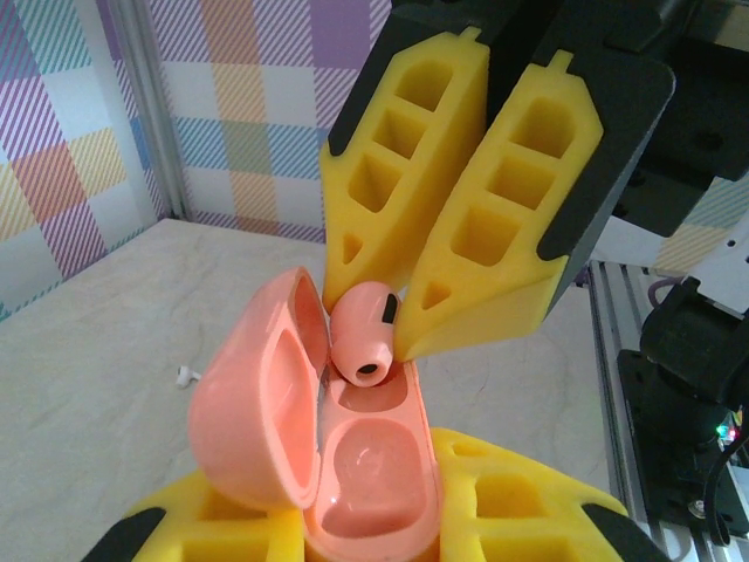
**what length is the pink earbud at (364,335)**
2.1 cm

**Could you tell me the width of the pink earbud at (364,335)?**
1.3 cm

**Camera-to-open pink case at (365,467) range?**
7.5 cm

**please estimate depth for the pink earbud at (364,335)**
8.8 cm

